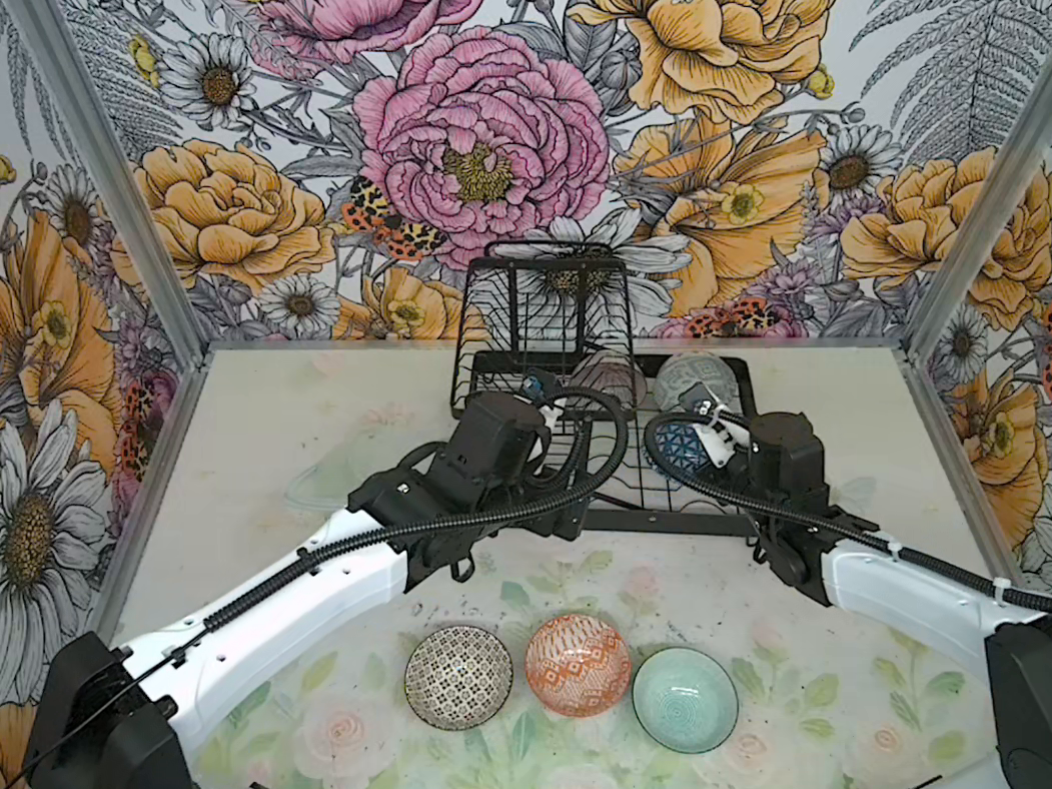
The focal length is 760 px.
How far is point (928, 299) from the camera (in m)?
1.204
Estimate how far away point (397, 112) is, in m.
0.976
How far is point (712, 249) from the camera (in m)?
1.145
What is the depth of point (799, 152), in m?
1.019
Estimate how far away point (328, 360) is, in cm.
123.9
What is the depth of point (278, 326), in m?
1.253
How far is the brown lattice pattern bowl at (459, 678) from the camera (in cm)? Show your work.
Real size: about 11.9 cm
Edges: (420, 716), (498, 639)
Size in pixels = sqrt((498 - 420)^2 + (716 - 639)^2) = 110 px
Distance = focal length * real size / size in pixels = 760 * 11.9 / 110 = 82.2 cm
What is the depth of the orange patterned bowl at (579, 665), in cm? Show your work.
Real size: about 11.8 cm
Edges: (542, 702), (616, 628)
Size in pixels = sqrt((616 - 542)^2 + (702 - 628)^2) = 105 px
Distance = focal length * real size / size in pixels = 760 * 11.8 / 105 = 85.4 cm
